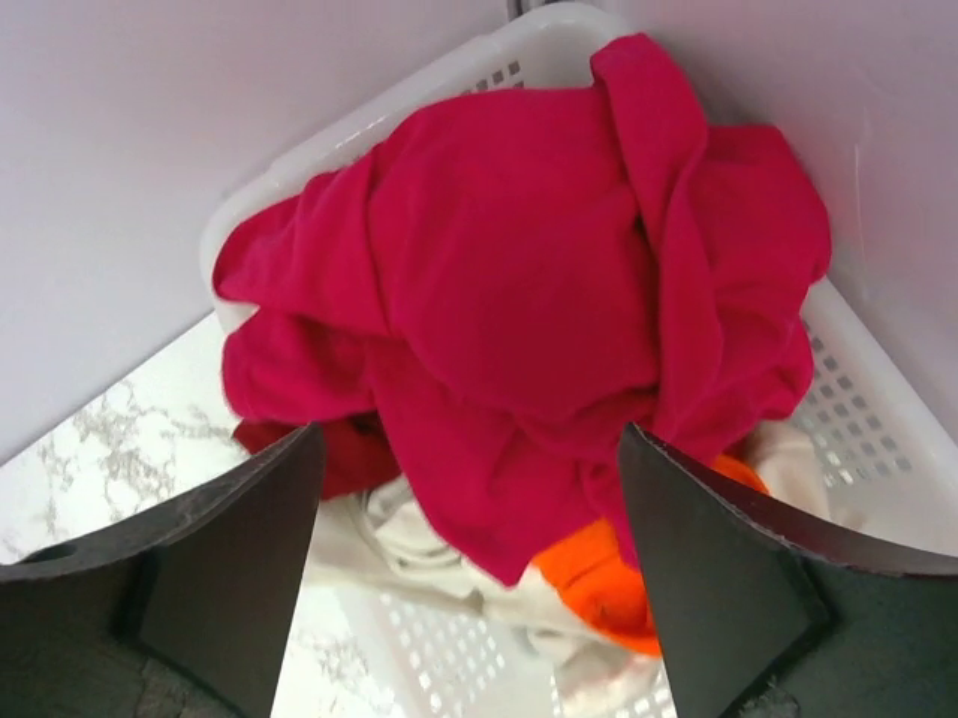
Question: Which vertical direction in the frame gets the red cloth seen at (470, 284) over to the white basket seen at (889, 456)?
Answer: down

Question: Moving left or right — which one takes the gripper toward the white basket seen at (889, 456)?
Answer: right

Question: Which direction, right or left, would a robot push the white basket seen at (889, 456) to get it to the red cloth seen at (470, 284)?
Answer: left

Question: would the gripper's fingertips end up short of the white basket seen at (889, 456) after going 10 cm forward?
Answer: No

